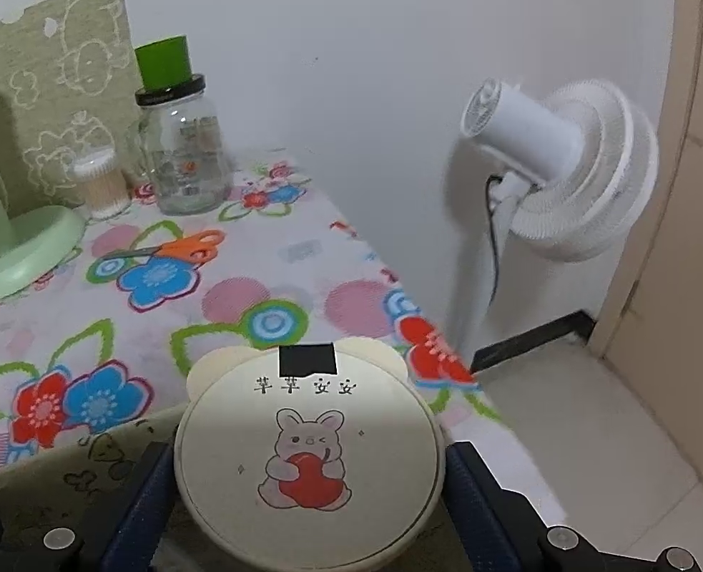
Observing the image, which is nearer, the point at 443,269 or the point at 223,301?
the point at 223,301

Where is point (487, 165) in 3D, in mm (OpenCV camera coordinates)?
(244, -218, 745)

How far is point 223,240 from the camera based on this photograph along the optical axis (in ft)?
1.29

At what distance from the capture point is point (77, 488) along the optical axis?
0.12 m

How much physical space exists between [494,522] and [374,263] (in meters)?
0.29

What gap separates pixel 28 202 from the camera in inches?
18.26

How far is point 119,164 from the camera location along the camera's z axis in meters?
0.45

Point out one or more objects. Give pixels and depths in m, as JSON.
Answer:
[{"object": "cream round compact case", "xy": [307, 474], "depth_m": 0.102}]

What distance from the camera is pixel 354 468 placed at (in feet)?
0.34

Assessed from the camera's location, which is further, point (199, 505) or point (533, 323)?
point (533, 323)

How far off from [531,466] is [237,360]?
174 mm

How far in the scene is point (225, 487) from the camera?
9.6 centimetres

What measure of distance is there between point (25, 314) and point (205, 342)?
0.660 ft

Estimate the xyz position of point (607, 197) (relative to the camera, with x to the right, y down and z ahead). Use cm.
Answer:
(31.6, -11.5, 47.1)

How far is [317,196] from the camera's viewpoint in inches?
17.87

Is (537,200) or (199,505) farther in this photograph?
(537,200)

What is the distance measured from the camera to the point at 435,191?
2.413 feet

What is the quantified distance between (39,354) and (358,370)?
0.29m
